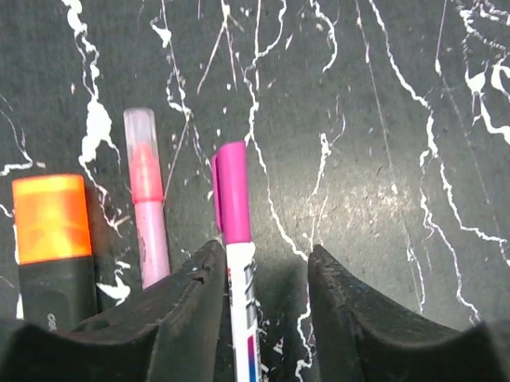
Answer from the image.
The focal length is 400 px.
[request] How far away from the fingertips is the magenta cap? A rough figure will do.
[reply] 37 mm
